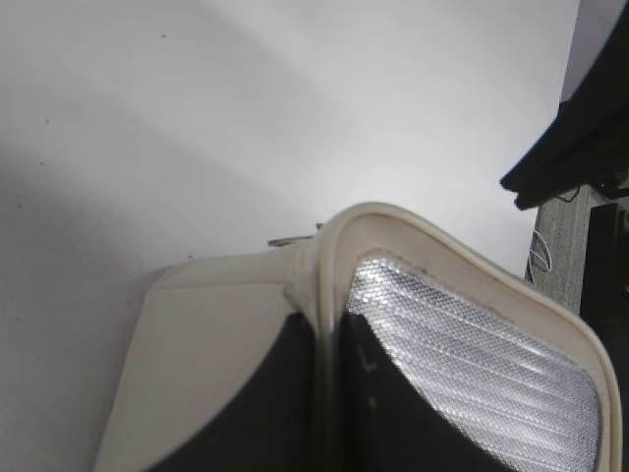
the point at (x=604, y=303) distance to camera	42.0 cm
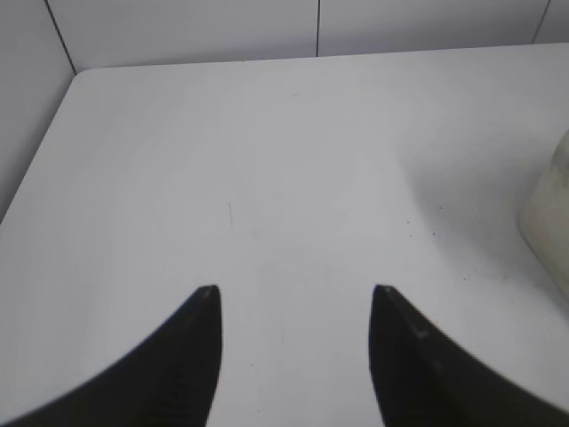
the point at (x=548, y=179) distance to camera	36.1 cm
